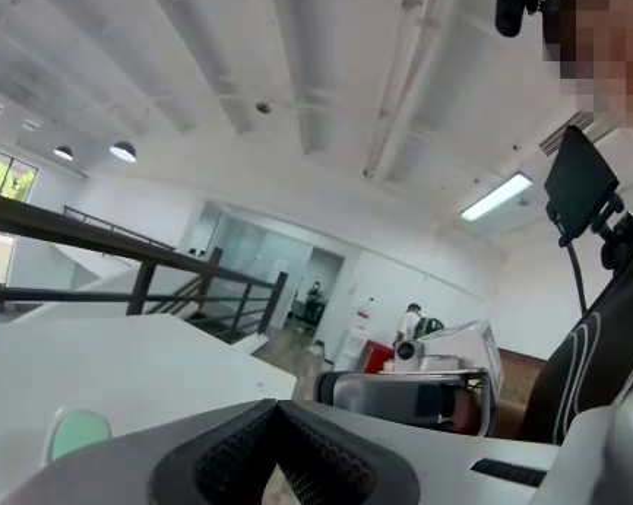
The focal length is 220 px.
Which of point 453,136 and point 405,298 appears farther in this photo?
point 405,298

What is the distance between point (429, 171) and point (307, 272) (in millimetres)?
4277

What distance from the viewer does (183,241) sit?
4495mm

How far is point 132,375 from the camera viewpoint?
1.057ft

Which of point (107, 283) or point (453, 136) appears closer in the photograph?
point (107, 283)

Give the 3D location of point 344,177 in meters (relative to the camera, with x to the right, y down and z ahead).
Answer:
(0.563, -1.488, 4.447)

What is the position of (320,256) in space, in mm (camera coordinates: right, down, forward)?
(139, 106, 6808)

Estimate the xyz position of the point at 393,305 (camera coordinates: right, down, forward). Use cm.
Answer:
(141.8, 92.2, 391.5)

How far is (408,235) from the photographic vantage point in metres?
4.170

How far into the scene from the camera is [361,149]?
12.967 feet

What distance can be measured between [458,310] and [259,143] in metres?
5.228

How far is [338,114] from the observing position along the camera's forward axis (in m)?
3.354

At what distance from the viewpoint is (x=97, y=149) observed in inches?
187.65

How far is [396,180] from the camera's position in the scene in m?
4.252

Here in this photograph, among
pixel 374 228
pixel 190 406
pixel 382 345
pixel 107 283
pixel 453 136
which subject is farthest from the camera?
pixel 374 228

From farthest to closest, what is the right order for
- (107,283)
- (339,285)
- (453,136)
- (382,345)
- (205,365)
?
(339,285) → (382,345) → (453,136) → (107,283) → (205,365)

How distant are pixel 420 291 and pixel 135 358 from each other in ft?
14.164

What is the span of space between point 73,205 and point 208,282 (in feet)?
19.164

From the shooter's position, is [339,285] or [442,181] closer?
[442,181]

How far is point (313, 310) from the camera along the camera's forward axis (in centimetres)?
657.1

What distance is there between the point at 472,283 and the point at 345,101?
382.0 centimetres

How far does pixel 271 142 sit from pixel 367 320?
4103 mm

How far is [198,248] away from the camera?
6.044 metres
